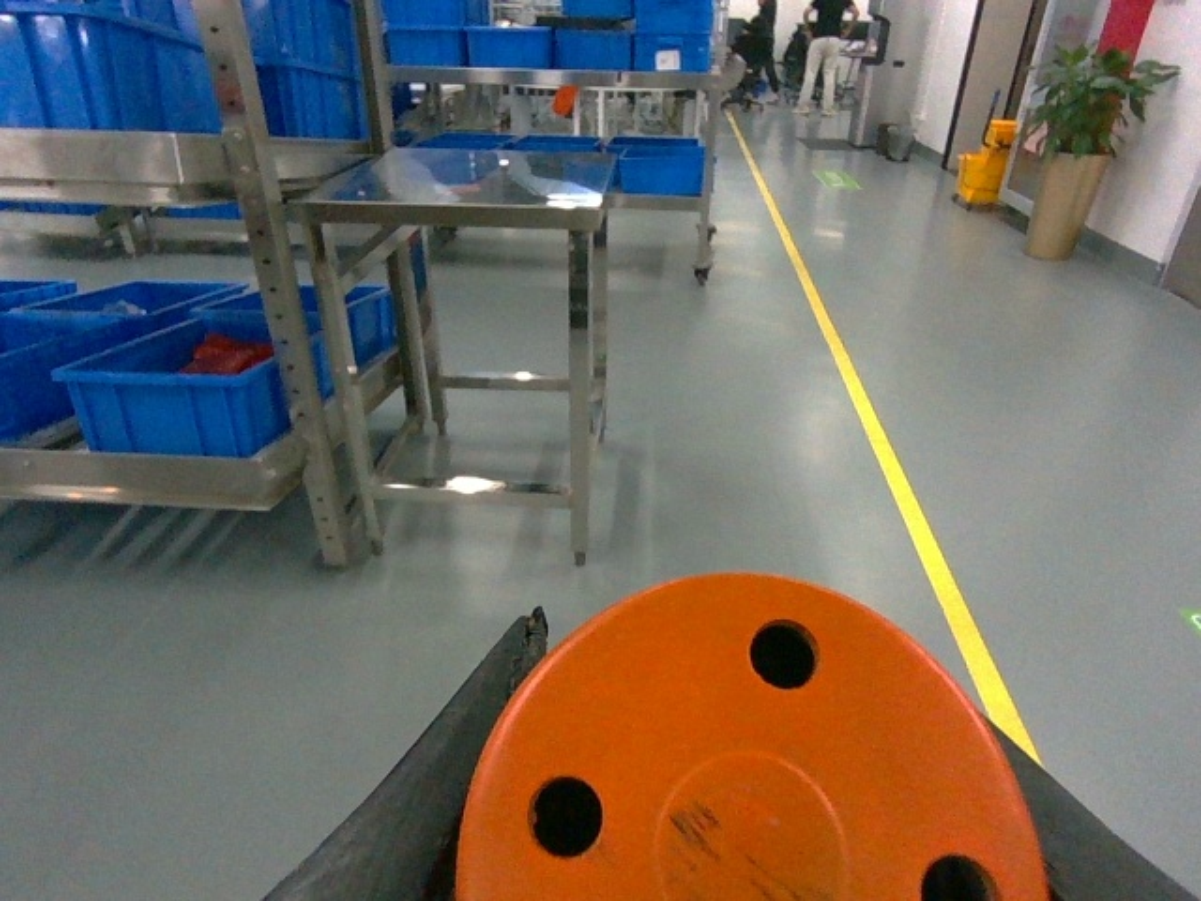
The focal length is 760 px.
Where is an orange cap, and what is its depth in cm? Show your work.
Location: (751, 751)
Endpoints: (488, 736), (995, 736)
Size in the image = 995 − 488 = 507 px
Physical size ≈ 4.6 cm
Depth = focal length × physical size / size in the image = 760 × 4.6 / 507 = 6.9 cm
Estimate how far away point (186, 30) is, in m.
1.262
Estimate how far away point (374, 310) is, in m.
2.058
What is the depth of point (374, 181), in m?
1.479
